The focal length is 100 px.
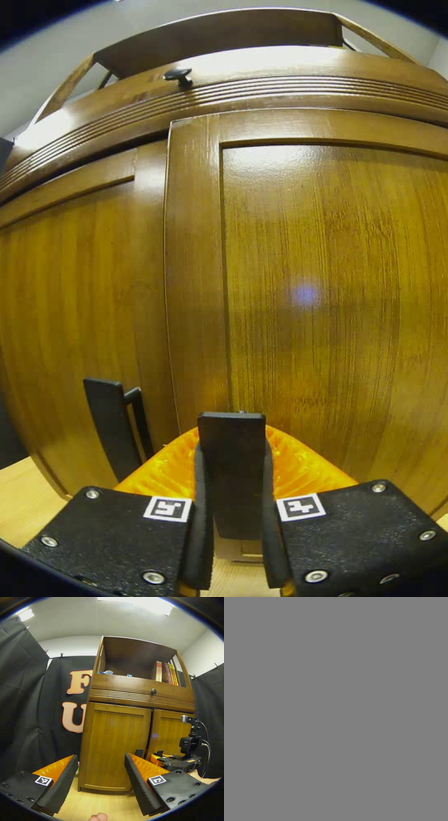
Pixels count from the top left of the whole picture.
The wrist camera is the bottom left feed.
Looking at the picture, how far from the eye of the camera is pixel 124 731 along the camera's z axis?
401 millimetres

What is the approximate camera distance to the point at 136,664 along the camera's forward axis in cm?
85.7

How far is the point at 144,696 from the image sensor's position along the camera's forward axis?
0.420 metres

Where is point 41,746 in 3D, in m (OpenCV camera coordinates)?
(-0.716, 0.450, 0.774)

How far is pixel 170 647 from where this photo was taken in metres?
0.534

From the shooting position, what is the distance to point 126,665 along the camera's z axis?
0.855 meters

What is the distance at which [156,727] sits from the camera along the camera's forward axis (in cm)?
40.3

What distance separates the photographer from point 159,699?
41.9 centimetres

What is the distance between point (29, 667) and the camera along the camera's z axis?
0.617m

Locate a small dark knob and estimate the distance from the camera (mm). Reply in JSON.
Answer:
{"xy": [153, 691], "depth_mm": 407}

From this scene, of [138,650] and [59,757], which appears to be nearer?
[138,650]

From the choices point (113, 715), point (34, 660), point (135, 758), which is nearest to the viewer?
point (135, 758)

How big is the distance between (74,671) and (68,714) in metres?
0.542

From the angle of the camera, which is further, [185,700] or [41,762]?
[41,762]

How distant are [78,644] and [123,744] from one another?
166.2cm

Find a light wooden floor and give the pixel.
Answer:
(101, 805)

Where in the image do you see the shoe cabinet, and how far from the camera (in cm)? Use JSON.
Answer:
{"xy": [120, 690], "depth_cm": 42.5}

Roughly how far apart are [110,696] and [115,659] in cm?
61.3

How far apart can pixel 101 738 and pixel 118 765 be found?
0.169 meters

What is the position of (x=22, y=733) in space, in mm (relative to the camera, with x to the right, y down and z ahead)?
(-780, 243, 584)
